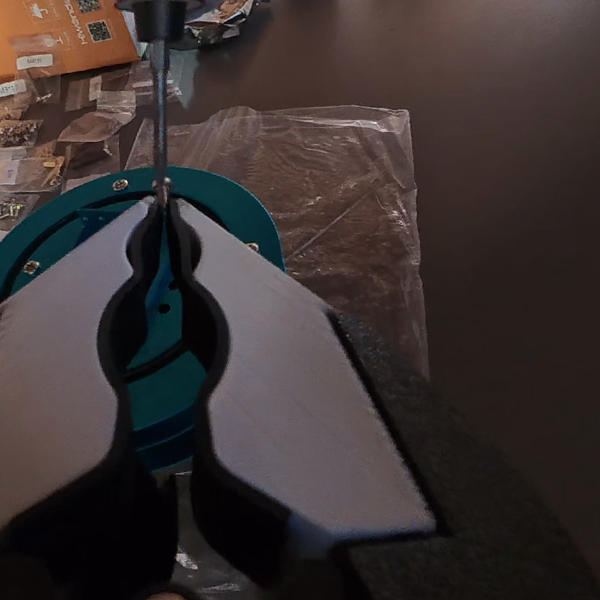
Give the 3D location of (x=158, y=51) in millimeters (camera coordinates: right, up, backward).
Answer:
(-32, 55, -117)

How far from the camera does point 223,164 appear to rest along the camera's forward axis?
1.107ft

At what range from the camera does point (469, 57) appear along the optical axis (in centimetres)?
37.4

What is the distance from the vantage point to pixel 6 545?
59 millimetres

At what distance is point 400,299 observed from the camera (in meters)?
0.268

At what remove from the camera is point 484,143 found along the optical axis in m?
0.325

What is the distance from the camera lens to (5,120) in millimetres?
397

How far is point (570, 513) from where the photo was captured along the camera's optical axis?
0.214m

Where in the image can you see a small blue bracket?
(158, 289)

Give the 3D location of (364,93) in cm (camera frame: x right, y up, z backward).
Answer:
(3.4, 13.1, -36.4)

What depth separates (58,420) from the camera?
0.072 metres
